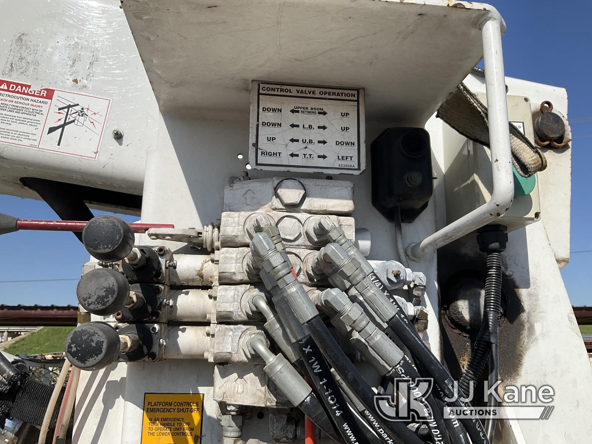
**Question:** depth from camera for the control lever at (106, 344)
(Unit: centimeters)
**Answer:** 58.8 centimetres.

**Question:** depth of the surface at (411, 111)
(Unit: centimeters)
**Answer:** 81.1 centimetres.

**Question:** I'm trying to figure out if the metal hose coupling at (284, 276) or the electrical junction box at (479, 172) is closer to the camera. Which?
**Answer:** The metal hose coupling.

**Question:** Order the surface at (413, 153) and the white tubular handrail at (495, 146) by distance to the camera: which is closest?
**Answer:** The white tubular handrail at (495, 146).

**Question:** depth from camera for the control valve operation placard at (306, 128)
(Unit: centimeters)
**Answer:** 73.2 centimetres.

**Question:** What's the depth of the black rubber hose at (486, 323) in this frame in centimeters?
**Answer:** 73.8 centimetres.

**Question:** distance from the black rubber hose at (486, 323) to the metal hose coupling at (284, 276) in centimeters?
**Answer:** 31.6 centimetres.

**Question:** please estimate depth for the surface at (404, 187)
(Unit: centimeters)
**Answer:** 75.7 centimetres.

